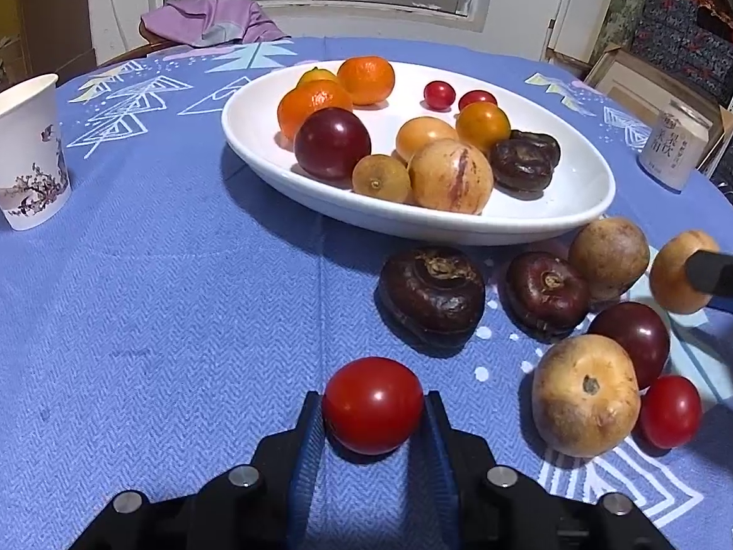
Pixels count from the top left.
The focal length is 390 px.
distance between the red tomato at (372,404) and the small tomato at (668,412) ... 11.9 centimetres
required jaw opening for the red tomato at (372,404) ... 3.0 centimetres
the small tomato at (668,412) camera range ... 11.7 centimetres
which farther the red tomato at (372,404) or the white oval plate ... The white oval plate
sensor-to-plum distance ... 12.9 centimetres
